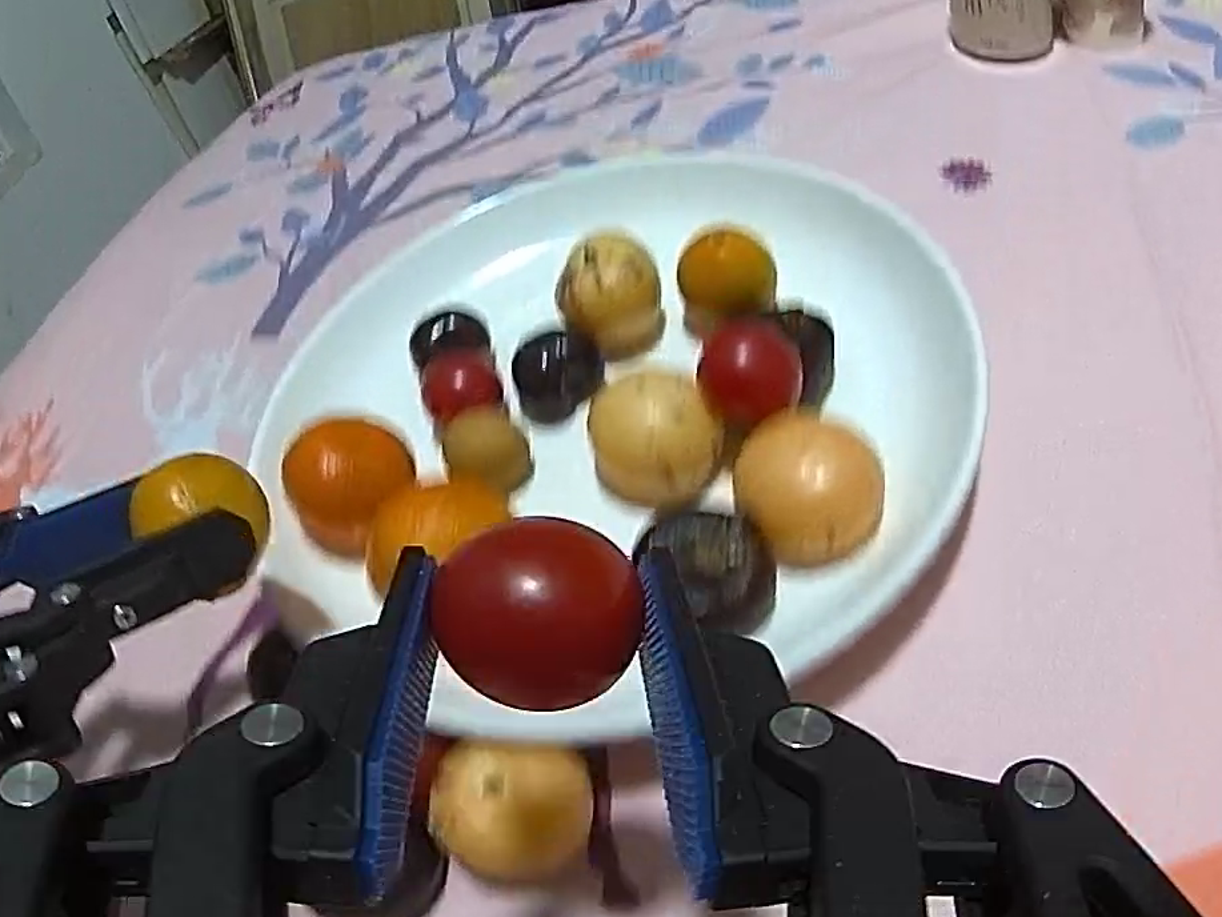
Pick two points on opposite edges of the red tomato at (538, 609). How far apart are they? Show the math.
Actual size ≈ 2.8 cm
Opposite edges: (538, 517), (538, 712)
Size in the image = 712 − 517 = 195 px
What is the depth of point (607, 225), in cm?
35.8
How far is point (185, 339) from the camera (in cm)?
44.0
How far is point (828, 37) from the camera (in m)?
0.469
